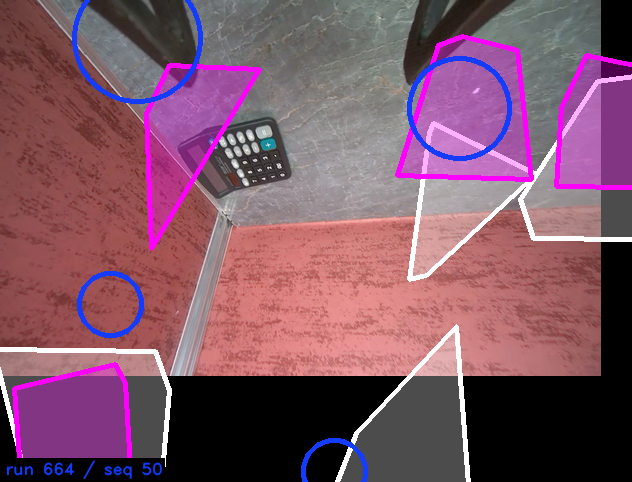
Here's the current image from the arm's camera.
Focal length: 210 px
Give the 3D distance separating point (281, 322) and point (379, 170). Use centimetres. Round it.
35 cm.
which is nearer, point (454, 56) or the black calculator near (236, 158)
Point (454, 56).
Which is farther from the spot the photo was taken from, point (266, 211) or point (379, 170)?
Point (266, 211).
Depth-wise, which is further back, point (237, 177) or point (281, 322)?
Point (281, 322).
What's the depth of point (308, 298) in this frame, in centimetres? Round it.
45 cm.
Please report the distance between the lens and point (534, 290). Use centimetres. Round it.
39 cm.
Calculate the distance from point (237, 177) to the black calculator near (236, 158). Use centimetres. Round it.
4 cm.
